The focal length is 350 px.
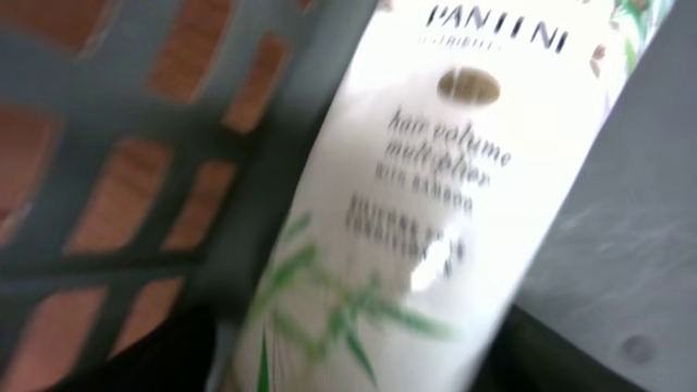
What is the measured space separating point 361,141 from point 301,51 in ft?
0.132

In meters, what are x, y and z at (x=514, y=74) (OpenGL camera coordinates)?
(0.037, 0.027, -0.078)

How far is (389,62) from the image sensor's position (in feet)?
0.282

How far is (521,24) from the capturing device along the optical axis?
7.8 centimetres

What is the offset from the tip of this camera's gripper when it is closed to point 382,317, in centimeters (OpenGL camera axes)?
(0.7, 1.0, 2.5)

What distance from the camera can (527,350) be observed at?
0.230 feet

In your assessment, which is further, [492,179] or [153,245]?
[153,245]

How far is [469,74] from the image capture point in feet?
0.258

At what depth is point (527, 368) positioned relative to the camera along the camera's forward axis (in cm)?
6.8

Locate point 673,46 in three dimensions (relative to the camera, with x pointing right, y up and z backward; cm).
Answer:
(8.6, 4.0, -9.3)

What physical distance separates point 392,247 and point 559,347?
0.038 metres

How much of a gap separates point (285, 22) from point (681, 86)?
0.108 meters

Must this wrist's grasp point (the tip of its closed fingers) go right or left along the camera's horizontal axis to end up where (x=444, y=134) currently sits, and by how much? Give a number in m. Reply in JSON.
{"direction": "right", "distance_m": 0.022}

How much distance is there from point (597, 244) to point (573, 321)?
2.2 cm

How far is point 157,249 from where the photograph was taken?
101 millimetres

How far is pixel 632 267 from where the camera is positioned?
9.3 centimetres

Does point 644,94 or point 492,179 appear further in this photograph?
point 644,94

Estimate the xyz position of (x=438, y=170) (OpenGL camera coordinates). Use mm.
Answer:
(19, 6, -77)

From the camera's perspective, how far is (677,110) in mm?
92

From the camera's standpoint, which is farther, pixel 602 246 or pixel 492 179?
pixel 602 246

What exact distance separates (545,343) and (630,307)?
0.135 ft

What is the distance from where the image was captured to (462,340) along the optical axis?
0.227 feet

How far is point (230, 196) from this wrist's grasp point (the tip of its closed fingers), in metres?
0.051
